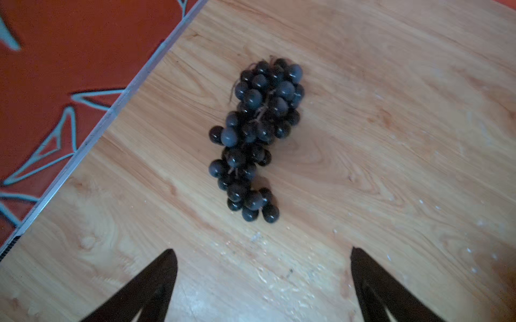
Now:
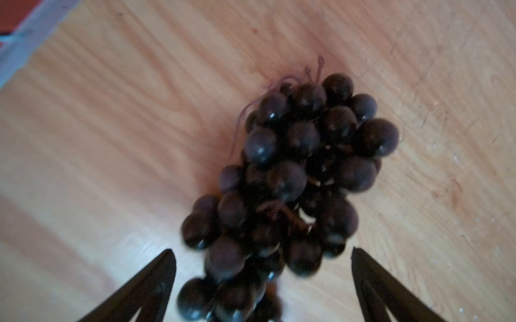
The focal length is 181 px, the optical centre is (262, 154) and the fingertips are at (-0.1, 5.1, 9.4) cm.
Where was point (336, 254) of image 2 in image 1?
[283, 129]
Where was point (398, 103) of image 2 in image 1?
[327, 72]
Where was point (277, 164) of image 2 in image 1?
[247, 92]
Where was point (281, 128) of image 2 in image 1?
[249, 81]
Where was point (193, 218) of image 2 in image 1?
[215, 129]
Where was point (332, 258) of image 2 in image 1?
[282, 132]
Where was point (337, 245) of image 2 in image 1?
[284, 125]
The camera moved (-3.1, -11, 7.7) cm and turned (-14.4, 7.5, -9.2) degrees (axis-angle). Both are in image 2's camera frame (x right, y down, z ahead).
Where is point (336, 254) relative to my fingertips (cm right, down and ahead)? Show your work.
In image 1: (283, 129)
Lens distortion: small
Without the rotation = (283, 129) rotated by (14.4, -7.5, 9.2) degrees = (268, 83)
Shift in y = 83 - 254 = -171 px
Pixels from centre = 83 - 154 = -71 px
Depth = (focal length · move down - pixels from centre · move ahead) / shift = (181 · (-11) - (-71) · 7.7) / (-171) = (-1991 - (-546.7)) / (-171) = -1444.3 / (-171) = 8.4 cm
Right of the camera ≈ 3.5 cm
Down from the camera ≈ 4.3 cm
From the fingertips = (right, down, depth) - fingertips = (3.5, 4.3, 8.4) - (-0.1, 5.1, 9.4) = (3.6, -0.8, -1.0) cm
Would closing now pinch that exact spot? maybe
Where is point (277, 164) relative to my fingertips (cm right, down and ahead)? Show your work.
In image 1: (247, 92)
Lens distortion: small
Without the rotation = (247, 92) rotated by (14.4, -7.5, 9.2) degrees = (235, 29)
Shift in y = 29 - 164 = -135 px
Pixels from centre = 29 - 154 = -125 px
Depth = (focal length · move down - pixels from centre · move ahead) / shift = (181 · (-11) - (-125) · 7.7) / (-135) = (-1991 - (-962.5)) / (-135) = -1028.5 / (-135) = 7.6 cm
Right of the camera = (x - centre x) · depth / focal length = (277 - 262) · 7.6 / 181 = 0.6 cm
Down from the camera = (y - centre y) · depth / focal length = (164 - 154) · 7.6 / 181 = 0.4 cm
From the fingertips = (right, down, depth) - fingertips = (0.6, 0.4, 7.6) - (-0.1, 5.1, 9.4) = (0.7, -4.7, -1.8) cm
Would closing now pinch that exact spot? no
